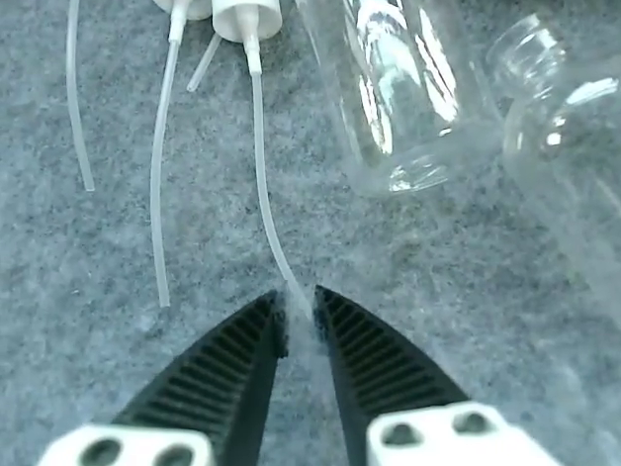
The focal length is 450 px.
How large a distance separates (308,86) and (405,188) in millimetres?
50

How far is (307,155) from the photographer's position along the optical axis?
0.151 m

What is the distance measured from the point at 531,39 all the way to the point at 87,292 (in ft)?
0.567

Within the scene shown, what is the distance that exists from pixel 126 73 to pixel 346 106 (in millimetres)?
87

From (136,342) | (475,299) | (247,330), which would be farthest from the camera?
(136,342)

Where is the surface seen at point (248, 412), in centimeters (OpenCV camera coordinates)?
(-1.3, 3.8, 9.5)

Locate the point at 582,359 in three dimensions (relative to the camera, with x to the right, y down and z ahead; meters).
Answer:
(0.076, 0.035, 0.125)

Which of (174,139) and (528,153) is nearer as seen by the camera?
(528,153)

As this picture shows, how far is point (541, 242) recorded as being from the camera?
132 millimetres

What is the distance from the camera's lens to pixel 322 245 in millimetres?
146

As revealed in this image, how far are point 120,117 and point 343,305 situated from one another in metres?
0.113

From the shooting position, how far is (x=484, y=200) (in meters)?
0.138

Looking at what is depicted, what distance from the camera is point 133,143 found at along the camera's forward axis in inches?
6.55

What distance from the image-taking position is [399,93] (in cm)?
14.9

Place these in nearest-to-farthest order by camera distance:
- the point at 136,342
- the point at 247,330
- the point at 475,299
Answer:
the point at 247,330, the point at 475,299, the point at 136,342

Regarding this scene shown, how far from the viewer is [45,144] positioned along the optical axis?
0.175m

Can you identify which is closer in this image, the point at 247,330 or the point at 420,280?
the point at 247,330

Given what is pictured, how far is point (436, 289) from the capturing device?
0.448 feet

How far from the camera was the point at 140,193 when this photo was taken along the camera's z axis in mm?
163

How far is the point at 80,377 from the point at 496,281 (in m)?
0.142

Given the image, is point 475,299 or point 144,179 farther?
point 144,179

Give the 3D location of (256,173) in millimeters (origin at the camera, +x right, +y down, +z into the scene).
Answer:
(-18, -20, 153)
